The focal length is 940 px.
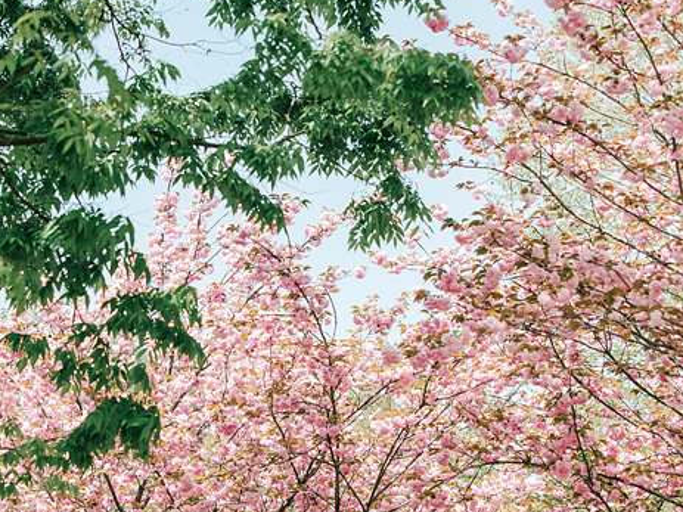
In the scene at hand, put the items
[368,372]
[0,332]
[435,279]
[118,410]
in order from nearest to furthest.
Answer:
1. [118,410]
2. [435,279]
3. [368,372]
4. [0,332]

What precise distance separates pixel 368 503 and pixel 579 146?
3939mm

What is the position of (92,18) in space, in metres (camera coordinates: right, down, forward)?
(-1.51, -1.44, 5.54)

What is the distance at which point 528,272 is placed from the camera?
6755 millimetres

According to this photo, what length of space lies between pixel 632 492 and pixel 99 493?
5600mm

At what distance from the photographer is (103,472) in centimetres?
987

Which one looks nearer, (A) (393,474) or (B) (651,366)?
(B) (651,366)

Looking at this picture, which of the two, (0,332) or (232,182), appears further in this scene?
(0,332)

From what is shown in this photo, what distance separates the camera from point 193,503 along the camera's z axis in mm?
9593

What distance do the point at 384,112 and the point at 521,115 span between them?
1.34 metres

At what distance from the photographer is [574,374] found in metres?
7.74

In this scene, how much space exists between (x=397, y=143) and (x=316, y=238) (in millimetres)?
3591

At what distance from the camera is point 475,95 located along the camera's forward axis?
5.71 meters

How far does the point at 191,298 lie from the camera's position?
6.02 m

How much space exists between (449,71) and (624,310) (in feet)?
6.90

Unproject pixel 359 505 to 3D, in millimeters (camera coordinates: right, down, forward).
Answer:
(168, 2606, 9936)

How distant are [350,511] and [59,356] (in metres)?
5.05

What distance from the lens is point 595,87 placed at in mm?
6825

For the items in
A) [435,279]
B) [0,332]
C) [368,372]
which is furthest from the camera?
[0,332]

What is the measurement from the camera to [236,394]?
940 cm

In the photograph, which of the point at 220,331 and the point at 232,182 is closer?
the point at 232,182

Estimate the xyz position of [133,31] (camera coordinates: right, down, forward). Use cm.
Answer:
(-148, -159, 651)

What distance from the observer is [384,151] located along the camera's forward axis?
6.49 meters
